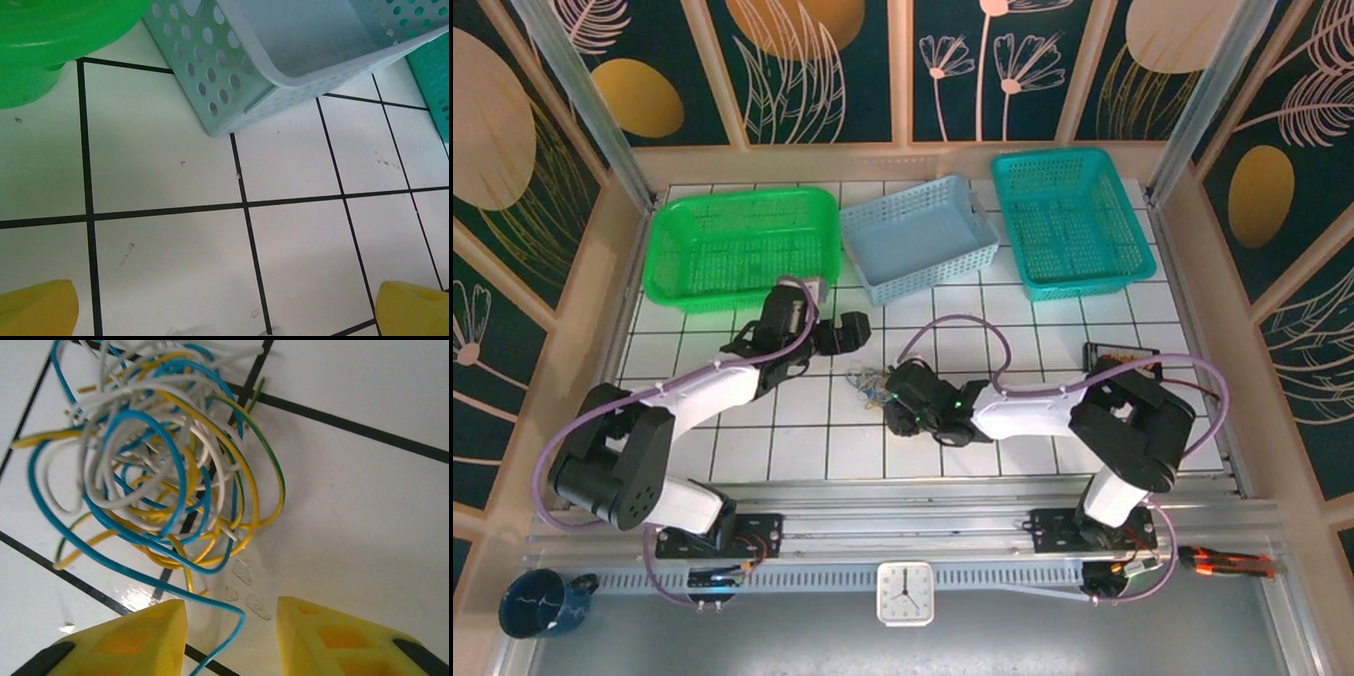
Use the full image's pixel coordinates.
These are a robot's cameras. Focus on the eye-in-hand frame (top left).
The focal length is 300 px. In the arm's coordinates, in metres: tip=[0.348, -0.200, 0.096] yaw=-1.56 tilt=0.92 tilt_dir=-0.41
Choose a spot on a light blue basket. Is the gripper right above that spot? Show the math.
Light blue basket: at (284, 54)
Where the gripper would land: (150, 296)
Offset right in the image ≈ 0.100 m
Offset up in the image ≈ 0.203 m
Image right, in the arm's axes = (cos(yaw), sin(yaw)) = (cos(-1.56), sin(-1.56)) = (0.011, -1.000)
Image up, in the arm's axes = (-sin(yaw), cos(yaw)) = (1.000, 0.011)
Move = offset right * image right + offset up * image up = 0.100 * (0.011, -1.000) + 0.203 * (1.000, 0.011) = (0.204, -0.098) m
Target = tip + move = (0.348, -0.200) + (0.204, -0.098) = (0.552, -0.298) m
Length of the move = sqrt(0.204^2 + (-0.098)^2) = 0.226 m
Lined up (within 0.02 m)? 0.226 >= 0.02, so no
